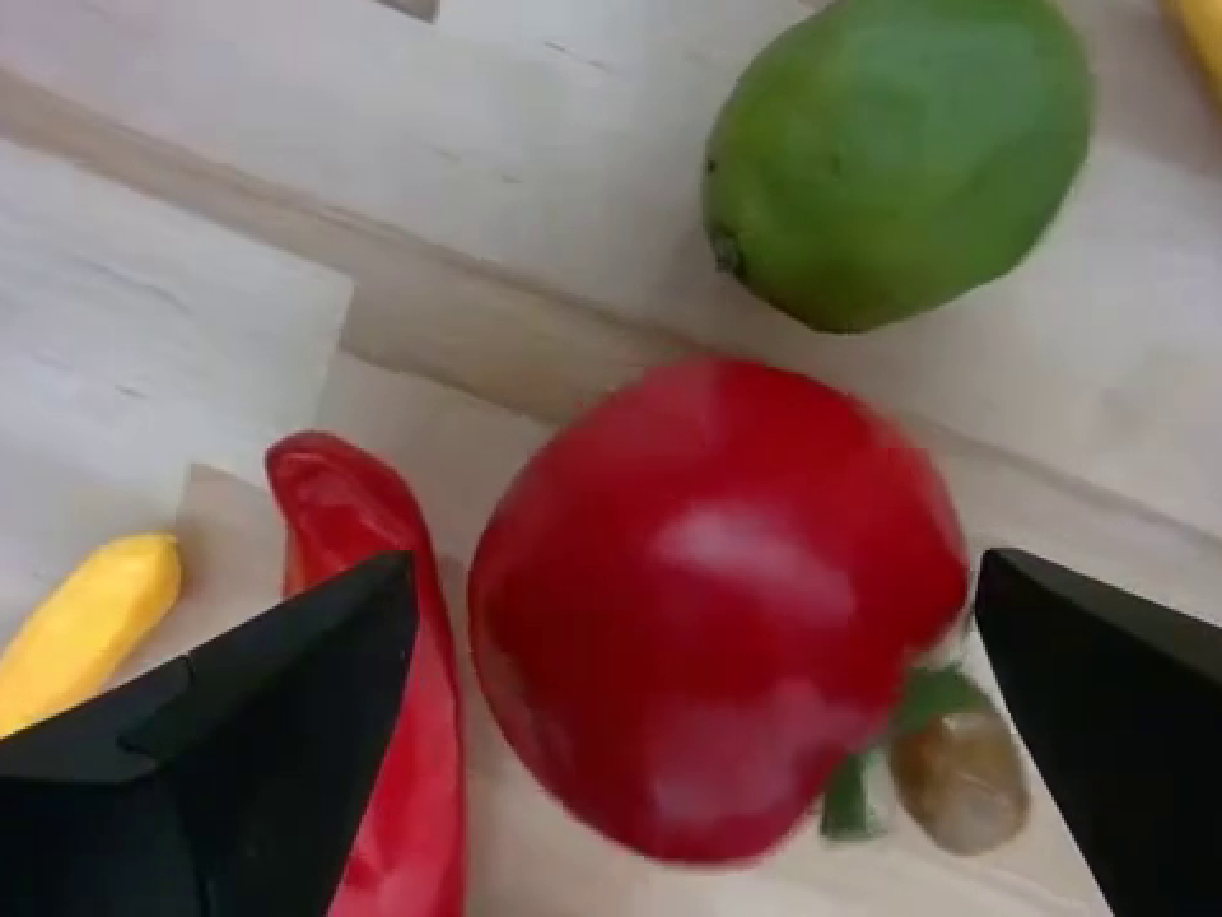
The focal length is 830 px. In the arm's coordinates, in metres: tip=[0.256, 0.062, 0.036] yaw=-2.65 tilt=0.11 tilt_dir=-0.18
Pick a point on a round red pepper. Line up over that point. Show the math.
Round red pepper: pixel (706, 599)
Spot straight below the gripper: (717, 592)
Offset right in the picture ≈ -0.002 m
Offset up in the picture ≈ 0.007 m
Picture right, in the arm's axes = (cos(yaw), sin(yaw)) = (cos(-2.65), sin(-2.65)) = (-0.882, -0.472)
Picture up, in the arm's axes = (-sin(yaw), cos(yaw)) = (0.472, -0.882)
Move = offset right × picture right + offset up × picture up = -0.002 × (-0.882, -0.472) + 0.007 × (0.472, -0.882) = (0.005, -0.005) m
Goal = tip + move = (0.256, 0.062) + (0.005, -0.005) = (0.261, 0.057) m
Distance to move = √(0.005² + (-0.005)²) = 0.007 m
Already lined up (within 0.02 m)? 0.007 < 0.02, so yes
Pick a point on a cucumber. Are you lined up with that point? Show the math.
Cucumber: pixel (899, 154)
Spot straight below the gripper: (717, 592)
Offset right in the picture ≈ 0.020 m
Offset up in the picture ≈ 0.055 m
Picture right, in the arm's axes = (cos(yaw), sin(yaw)) = (cos(-2.65), sin(-2.65)) = (-0.882, -0.472)
Picture up, in the arm's axes = (-sin(yaw), cos(yaw)) = (0.472, -0.882)
Move = offset right × picture right + offset up × picture up = 0.020 × (-0.882, -0.472) + 0.055 × (0.472, -0.882) = (0.008, -0.058) m
Goal = tip + move = (0.256, 0.062) + (0.008, -0.058) = (0.264, 0.004) m
Distance to move = √(0.008² + (-0.058)²) = 0.059 m
Lined up (within 0.02 m)? 0.059 ≥ 0.02, so no
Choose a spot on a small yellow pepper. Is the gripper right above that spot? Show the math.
Small yellow pepper: pixel (72, 635)
Spot straight below the gripper: (717, 592)
Offset right in the picture ≈ -0.117 m
Offset up in the picture ≈ -0.027 m
Picture right, in the arm's axes = (cos(yaw), sin(yaw)) = (cos(-2.65), sin(-2.65)) = (-0.882, -0.472)
Picture up, in the arm's axes = (-sin(yaw), cos(yaw)) = (0.472, -0.882)
Move = offset right × picture right + offset up × picture up = -0.117 × (-0.882, -0.472) + (-0.027) × (0.472, -0.882) = (0.090, 0.079) m
Goal = tip + move = (0.256, 0.062) + (0.090, 0.079) = (0.346, 0.141) m
Distance to move = √(0.090² + 0.079²) = 0.120 m
Lined up (within 0.02 m)? 0.120 ≥ 0.02, so no
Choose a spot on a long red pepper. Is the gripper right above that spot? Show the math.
Long red pepper: pixel (428, 739)
Spot straight below the gripper: (717, 592)
Offset right in the picture ≈ -0.046 m
Offset up in the picture ≈ -0.035 m
Picture right, in the arm's axes = (cos(yaw), sin(yaw)) = (cos(-2.65), sin(-2.65)) = (-0.882, -0.472)
Picture up, in the arm's axes = (-sin(yaw), cos(yaw)) = (0.472, -0.882)
Move = offset right × picture right + offset up × picture up = -0.046 × (-0.882, -0.472) + (-0.035) × (0.472, -0.882) = (0.024, 0.053) m
Goal = tip + move = (0.256, 0.062) + (0.024, 0.053) = (0.280, 0.115) m
Distance to move = √(0.024² + 0.053²) = 0.058 m
Lined up (within 0.02 m)? 0.058 ≥ 0.02, so no
